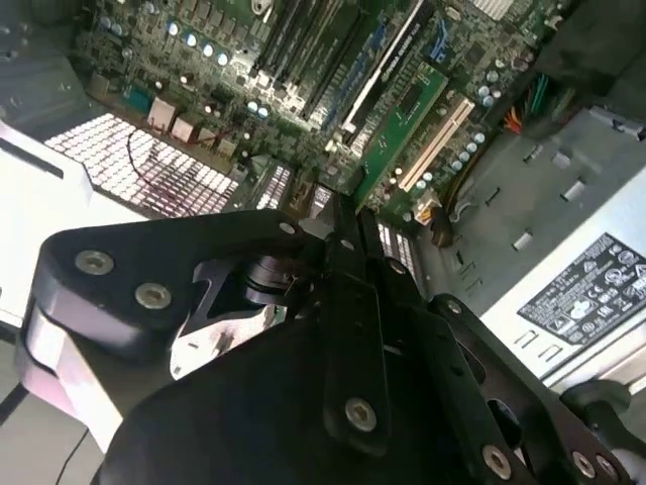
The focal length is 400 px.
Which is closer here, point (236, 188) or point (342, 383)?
point (342, 383)

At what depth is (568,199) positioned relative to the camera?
0.217m

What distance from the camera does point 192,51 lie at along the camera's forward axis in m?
0.310

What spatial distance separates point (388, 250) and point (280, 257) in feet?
0.737

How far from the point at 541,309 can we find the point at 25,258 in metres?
0.523

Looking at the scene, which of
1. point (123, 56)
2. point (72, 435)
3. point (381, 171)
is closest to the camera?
point (381, 171)

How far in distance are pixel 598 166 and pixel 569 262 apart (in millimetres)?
53

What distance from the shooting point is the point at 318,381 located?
73 millimetres

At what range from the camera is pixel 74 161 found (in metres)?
0.218

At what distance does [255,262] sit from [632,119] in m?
0.200

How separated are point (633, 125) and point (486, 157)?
5.10 inches

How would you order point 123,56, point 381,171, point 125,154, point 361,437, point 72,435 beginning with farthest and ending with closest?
point 72,435, point 123,56, point 125,154, point 381,171, point 361,437

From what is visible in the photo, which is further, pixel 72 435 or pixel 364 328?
pixel 72 435

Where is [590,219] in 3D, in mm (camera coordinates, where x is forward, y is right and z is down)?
(199, 135, -10)

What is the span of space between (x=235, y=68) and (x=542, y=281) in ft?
0.870

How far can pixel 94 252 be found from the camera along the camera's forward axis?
0.076 metres

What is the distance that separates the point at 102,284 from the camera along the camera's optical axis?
0.233 feet

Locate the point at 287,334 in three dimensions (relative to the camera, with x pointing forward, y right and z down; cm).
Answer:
(8.4, -0.7, 2.0)

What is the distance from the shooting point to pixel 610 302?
221 mm

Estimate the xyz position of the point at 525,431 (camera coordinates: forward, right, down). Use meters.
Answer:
(0.094, 0.048, 0.046)

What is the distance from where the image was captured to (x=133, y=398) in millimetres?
66

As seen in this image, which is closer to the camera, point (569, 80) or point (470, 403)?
point (470, 403)

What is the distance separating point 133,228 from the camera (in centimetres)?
8.7
